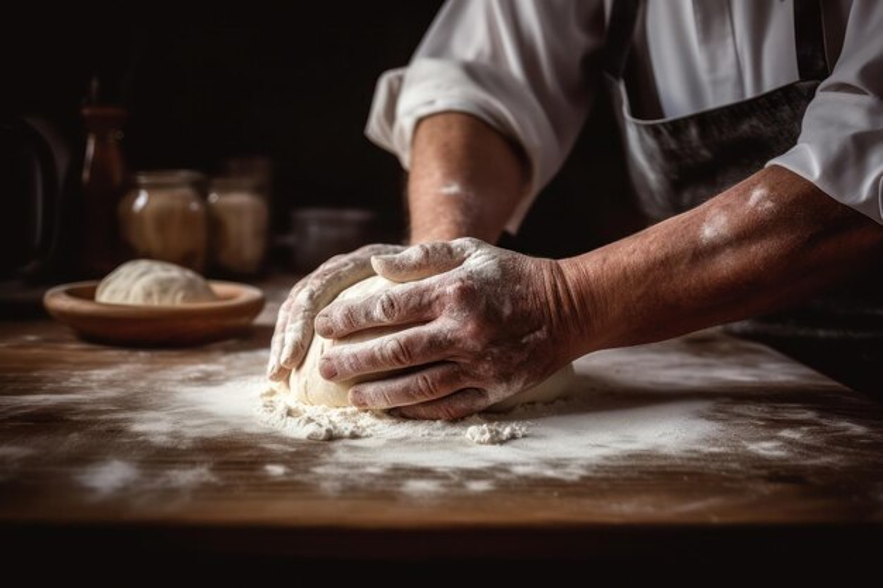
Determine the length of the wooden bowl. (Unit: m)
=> 0.19 m.
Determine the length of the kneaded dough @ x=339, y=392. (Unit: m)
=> 0.21 m.
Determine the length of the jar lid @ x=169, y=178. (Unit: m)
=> 0.08 m.
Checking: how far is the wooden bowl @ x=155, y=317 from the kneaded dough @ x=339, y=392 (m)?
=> 0.24 m.
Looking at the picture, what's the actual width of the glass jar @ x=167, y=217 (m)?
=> 0.10 m.
